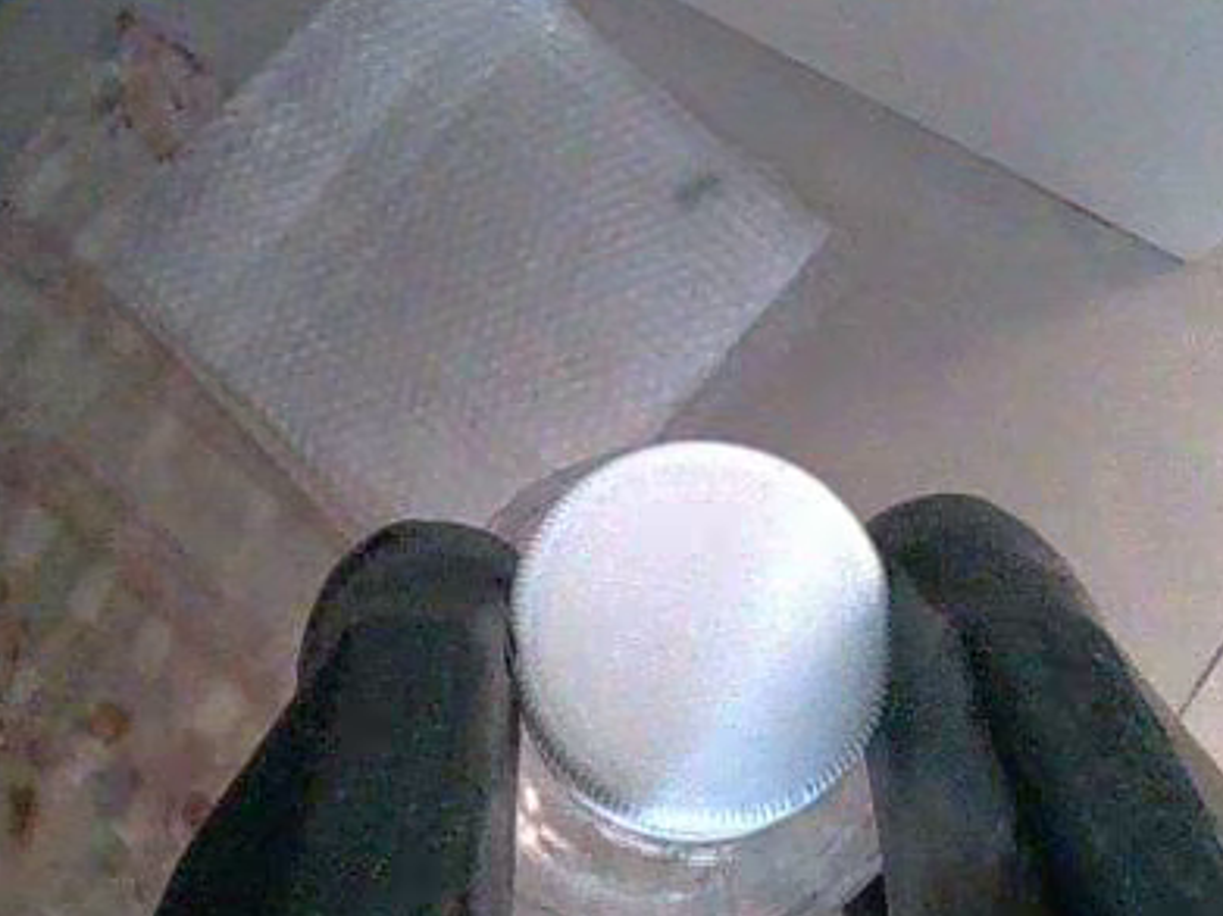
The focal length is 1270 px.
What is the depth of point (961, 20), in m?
0.49
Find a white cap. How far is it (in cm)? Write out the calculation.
Location: (699, 589)
Opposite edges: (517, 642), (886, 642)
Span in the image = 886 - 517 = 369 px
Actual span ≈ 2.6 cm
Depth = focal length * actual span / span in the image = 1270 * 2.6 / 369 = 8.9 cm
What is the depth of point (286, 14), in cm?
70.3
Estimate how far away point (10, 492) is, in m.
0.74
